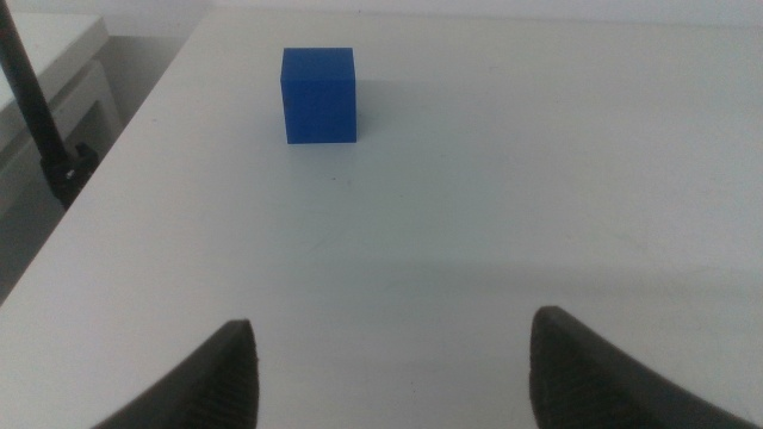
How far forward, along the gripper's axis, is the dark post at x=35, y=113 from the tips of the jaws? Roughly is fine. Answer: 34 cm
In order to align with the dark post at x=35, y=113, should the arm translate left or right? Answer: left
